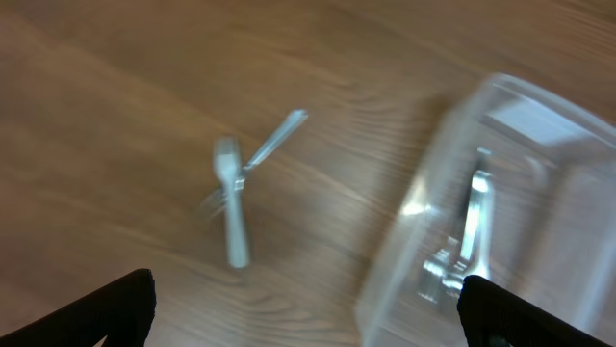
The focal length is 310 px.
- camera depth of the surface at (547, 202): 40.9 centimetres
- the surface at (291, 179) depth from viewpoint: 39.0 centimetres
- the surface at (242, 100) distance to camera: 39.2 centimetres
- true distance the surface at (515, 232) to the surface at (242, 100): 39.1 centimetres
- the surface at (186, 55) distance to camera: 39.0 centimetres
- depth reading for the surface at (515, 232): 40.4 centimetres
